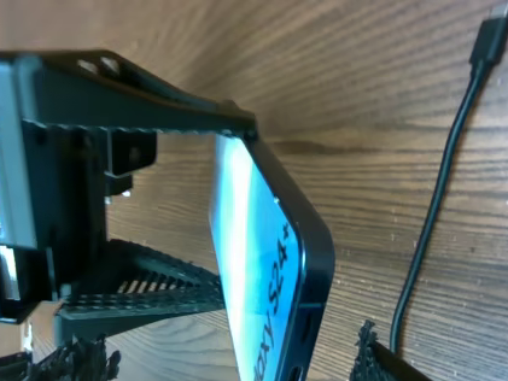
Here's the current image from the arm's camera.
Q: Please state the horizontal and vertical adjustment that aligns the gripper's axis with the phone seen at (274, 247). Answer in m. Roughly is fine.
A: Right by 0.01 m, up by 0.02 m.
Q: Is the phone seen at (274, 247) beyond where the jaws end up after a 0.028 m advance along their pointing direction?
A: No.
